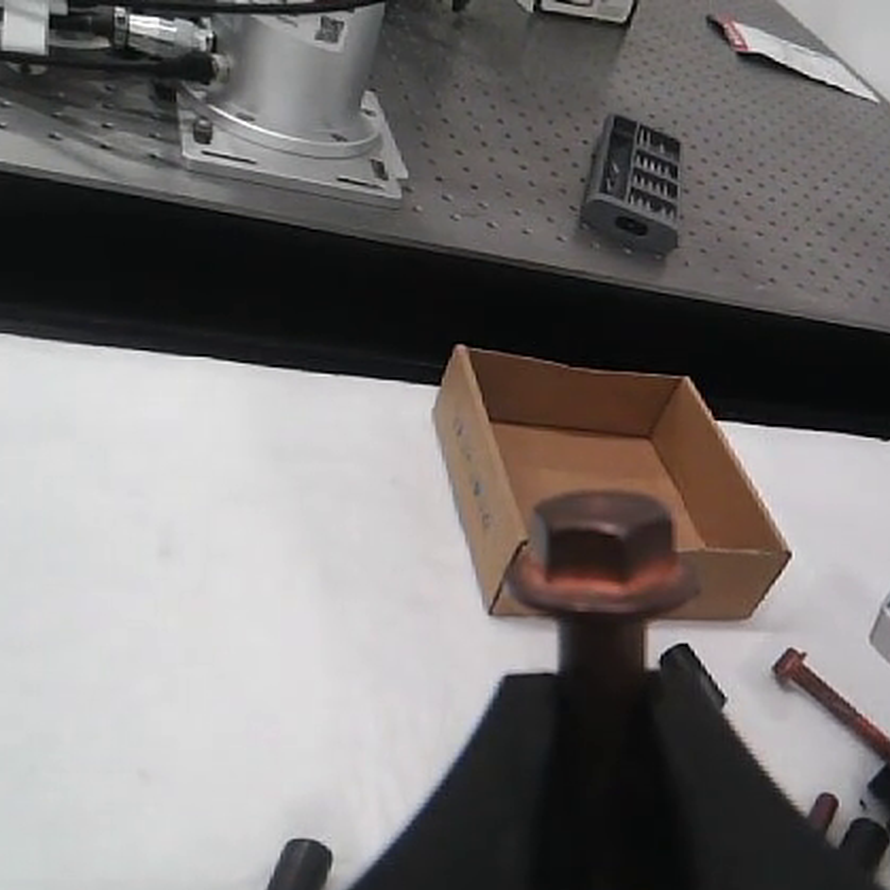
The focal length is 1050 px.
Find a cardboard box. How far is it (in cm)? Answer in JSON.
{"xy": [532, 430], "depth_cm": 61.1}
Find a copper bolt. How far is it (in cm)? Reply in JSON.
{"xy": [791, 670], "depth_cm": 52.1}
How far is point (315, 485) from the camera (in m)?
0.52
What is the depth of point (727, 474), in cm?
57.6
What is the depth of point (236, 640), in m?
0.43
